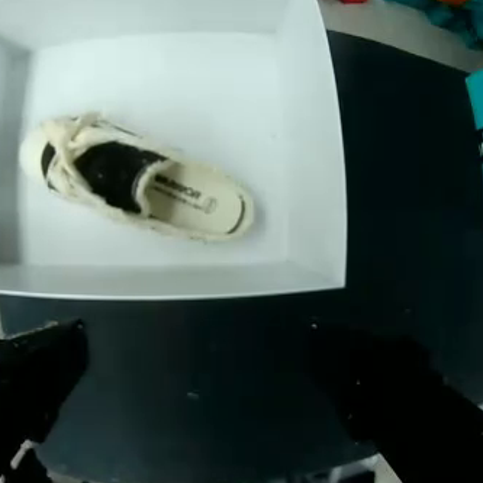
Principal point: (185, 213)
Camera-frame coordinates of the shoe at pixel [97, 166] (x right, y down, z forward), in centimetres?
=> (-9.5, -5.1, 28.2)
